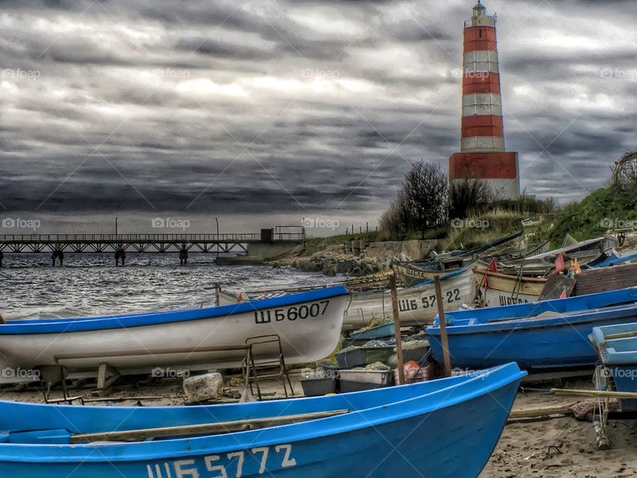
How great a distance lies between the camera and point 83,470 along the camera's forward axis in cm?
460

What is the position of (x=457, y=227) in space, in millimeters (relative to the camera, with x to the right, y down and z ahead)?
(8889, -714, 39816)

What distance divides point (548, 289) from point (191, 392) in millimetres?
6819

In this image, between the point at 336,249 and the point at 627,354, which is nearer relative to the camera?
the point at 627,354

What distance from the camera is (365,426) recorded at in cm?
461

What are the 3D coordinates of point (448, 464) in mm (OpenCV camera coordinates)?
(1051, 1820, 5030)

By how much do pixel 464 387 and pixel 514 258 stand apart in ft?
52.1

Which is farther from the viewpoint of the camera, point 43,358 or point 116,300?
point 116,300

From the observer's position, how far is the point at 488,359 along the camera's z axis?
8.82 m

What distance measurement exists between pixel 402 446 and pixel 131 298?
100ft

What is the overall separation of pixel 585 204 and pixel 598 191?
91 centimetres

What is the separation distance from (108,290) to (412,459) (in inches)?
1496

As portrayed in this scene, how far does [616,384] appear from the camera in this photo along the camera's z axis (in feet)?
19.5

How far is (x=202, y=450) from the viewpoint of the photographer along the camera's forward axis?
453 cm

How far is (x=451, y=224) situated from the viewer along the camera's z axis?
41535mm

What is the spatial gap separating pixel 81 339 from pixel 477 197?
112 feet

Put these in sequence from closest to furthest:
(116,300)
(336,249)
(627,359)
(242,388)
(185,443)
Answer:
(185,443) < (627,359) < (242,388) < (116,300) < (336,249)

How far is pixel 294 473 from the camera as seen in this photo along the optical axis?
469cm

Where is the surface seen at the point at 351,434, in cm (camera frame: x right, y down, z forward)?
(24, 146, 465)

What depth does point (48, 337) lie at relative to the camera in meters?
10.9

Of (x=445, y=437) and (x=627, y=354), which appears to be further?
(x=627, y=354)

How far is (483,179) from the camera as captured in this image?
40.9m

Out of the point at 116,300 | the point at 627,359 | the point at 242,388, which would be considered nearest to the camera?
the point at 627,359
